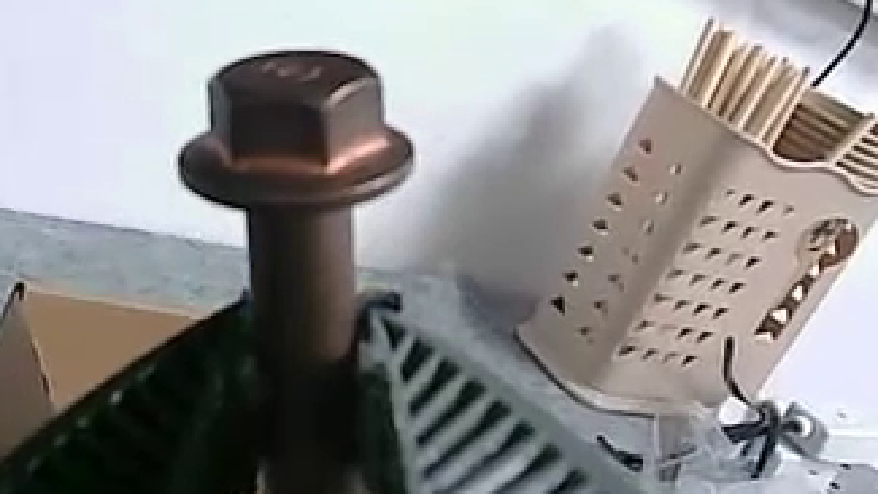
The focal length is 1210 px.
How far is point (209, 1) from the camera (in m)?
0.525
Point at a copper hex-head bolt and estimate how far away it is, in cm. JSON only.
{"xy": [295, 149], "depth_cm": 10.8}
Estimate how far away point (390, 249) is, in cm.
65.3
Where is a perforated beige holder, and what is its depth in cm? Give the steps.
Position in the image: (714, 238)
Endpoints: (624, 409), (767, 152)
Apparent span = sqrt((767 - 624)**2 + (409 - 152)**2) = 294 px
Real span ~ 15.0 cm
Distance from the camera = focal length * real span / apparent span = 1210 * 15.0 / 294 = 61.7 cm
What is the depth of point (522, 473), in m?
0.094
